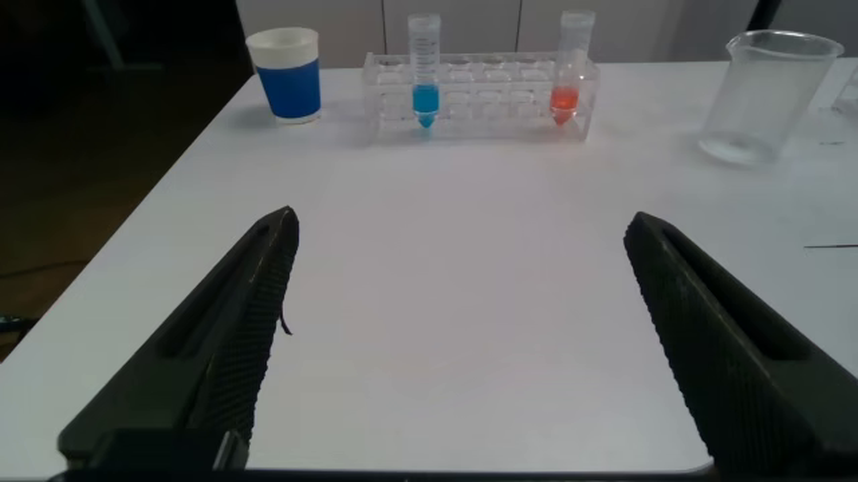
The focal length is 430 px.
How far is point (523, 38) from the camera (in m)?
1.295
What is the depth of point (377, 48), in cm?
132.8
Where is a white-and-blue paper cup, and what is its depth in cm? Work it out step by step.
Position in the image: (284, 47)
Opposite edges: (281, 29), (286, 122)
Size in the image = sqrt((286 - 281)^2 + (122 - 29)^2) = 93 px
Actual size ≈ 10.6 cm
Distance = focal length * actual size / size in the image = 430 * 10.6 / 93 = 49.0 cm
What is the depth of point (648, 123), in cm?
49.3
